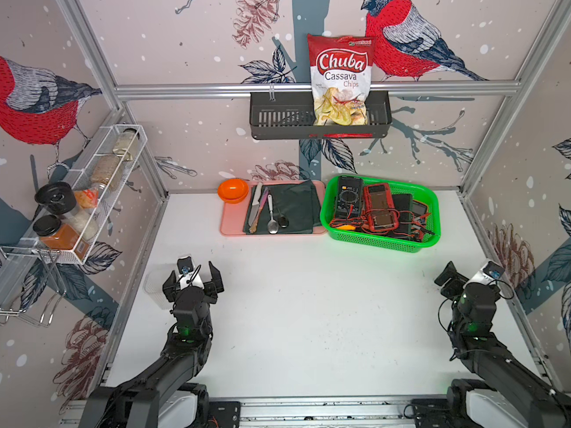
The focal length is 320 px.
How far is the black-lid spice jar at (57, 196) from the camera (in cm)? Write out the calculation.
Real span ≈ 7.8 cm
Edges: (42, 185), (72, 207)
Apparent span = √((72 - 42)² + (207 - 185)²) = 37 px
Distance from the camera = focal length · real span / apparent span = 320 · 7.8 / 37 = 67.5 cm
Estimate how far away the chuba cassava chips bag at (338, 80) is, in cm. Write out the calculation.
Real span ≈ 22.9 cm
Edges: (335, 125), (340, 36)
Apparent span = √((340 - 335)² + (125 - 36)²) = 89 px
Distance from the camera = focal length · real span / apparent span = 320 · 22.9 / 89 = 82.3 cm
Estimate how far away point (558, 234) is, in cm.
82.9
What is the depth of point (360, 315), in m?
0.912
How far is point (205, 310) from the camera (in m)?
0.687
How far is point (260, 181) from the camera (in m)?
1.244
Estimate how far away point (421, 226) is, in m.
1.022
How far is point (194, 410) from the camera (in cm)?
63.9
